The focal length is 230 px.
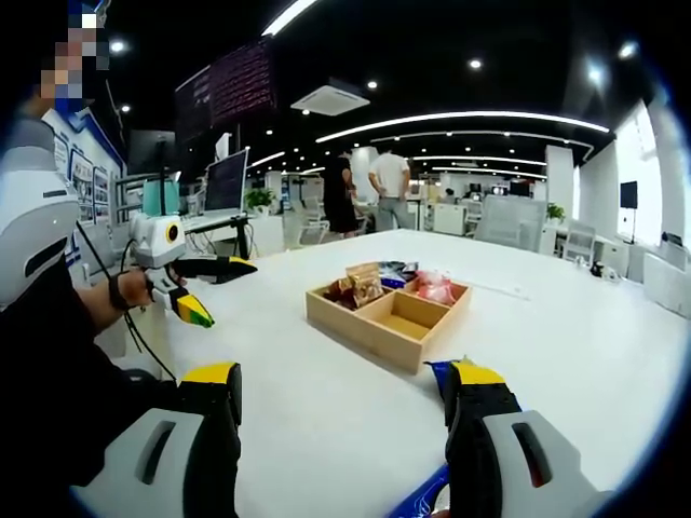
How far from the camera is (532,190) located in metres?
4.144

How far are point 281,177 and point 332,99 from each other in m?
2.858

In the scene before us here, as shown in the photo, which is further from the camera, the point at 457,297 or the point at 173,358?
the point at 457,297

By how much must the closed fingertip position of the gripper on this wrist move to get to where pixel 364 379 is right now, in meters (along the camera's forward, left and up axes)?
(0.108, -0.012, -0.077)

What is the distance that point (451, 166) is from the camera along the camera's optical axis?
5172 millimetres

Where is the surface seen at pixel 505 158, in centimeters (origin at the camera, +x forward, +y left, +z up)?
(464.1, -449.6, 292.2)

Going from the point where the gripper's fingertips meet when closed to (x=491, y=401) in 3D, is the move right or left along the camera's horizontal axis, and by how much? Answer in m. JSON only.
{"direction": "right", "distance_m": 0.039}

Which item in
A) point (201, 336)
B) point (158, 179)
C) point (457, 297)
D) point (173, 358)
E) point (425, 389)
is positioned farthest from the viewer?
point (158, 179)

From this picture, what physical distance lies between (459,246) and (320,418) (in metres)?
0.872

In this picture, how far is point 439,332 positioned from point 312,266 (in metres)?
0.444

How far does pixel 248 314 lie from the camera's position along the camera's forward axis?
0.378 metres

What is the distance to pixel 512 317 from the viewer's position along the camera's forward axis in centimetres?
32.4

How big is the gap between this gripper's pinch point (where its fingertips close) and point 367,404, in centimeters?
11.4

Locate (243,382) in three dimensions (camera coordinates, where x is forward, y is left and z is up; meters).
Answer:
(0.221, 0.118, -0.140)

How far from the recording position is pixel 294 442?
5.96 inches

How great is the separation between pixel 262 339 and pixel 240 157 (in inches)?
28.35

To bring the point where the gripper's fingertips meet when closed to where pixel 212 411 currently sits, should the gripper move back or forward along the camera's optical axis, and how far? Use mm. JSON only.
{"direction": "back", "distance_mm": 68}

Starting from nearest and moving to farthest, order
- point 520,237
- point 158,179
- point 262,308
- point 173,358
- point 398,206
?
1. point 173,358
2. point 262,308
3. point 520,237
4. point 158,179
5. point 398,206

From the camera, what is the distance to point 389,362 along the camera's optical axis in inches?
10.28

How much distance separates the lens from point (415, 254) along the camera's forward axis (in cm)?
75.4

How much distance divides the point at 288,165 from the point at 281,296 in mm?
5612

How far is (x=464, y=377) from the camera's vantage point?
0.075m

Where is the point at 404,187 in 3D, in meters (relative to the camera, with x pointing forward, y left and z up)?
(2.815, -0.795, 1.002)

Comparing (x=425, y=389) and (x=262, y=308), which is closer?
(x=425, y=389)

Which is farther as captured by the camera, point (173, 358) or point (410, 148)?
point (410, 148)

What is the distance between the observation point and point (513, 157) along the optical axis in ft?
14.888

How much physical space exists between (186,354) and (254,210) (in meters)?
2.101
